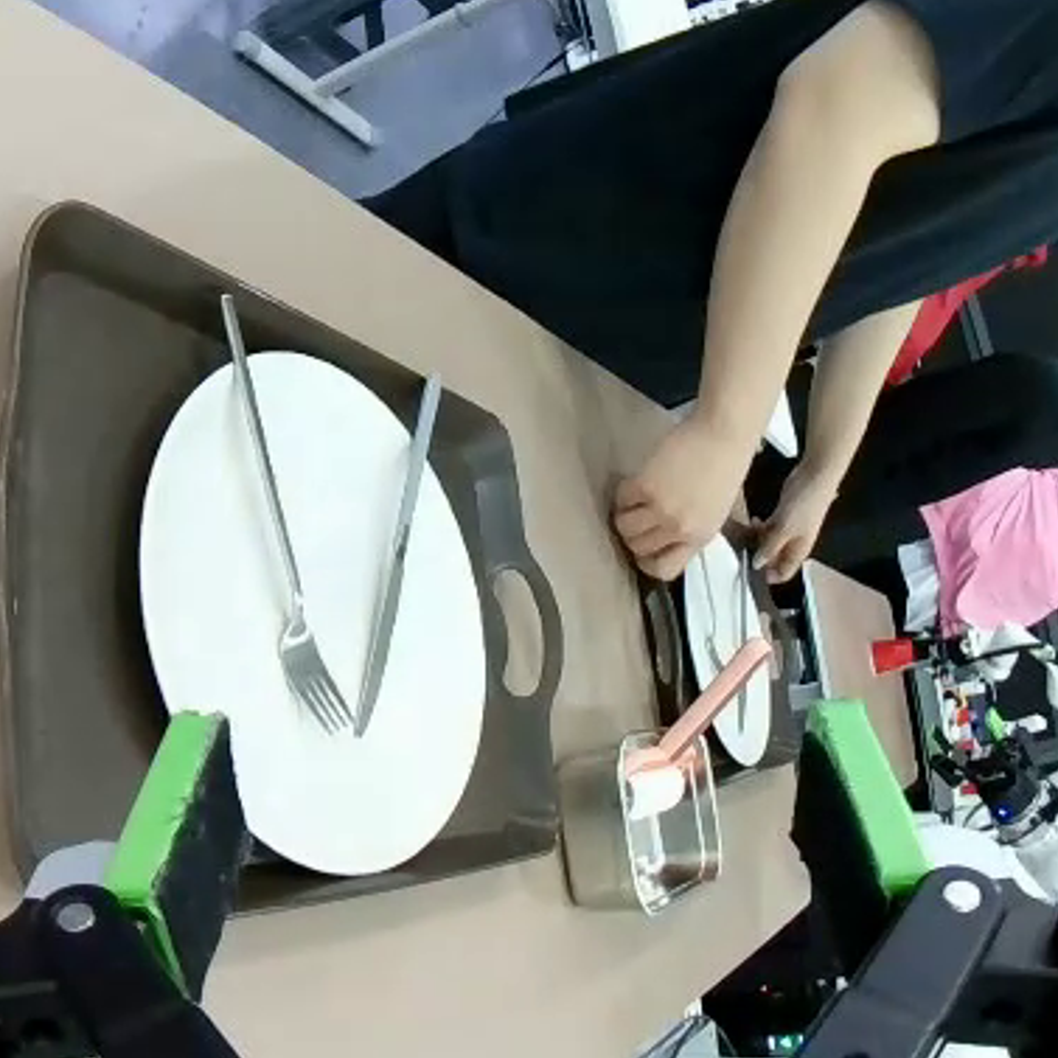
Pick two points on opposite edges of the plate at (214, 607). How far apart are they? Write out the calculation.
True size ≈ 25.1 cm
Opposite edges: (229, 367), (394, 865)
Size in pixels = √((394 - 229)² + (865 - 367)²) = 525 px
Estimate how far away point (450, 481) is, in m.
0.641
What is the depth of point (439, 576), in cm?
57.9
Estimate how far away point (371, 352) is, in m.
0.557
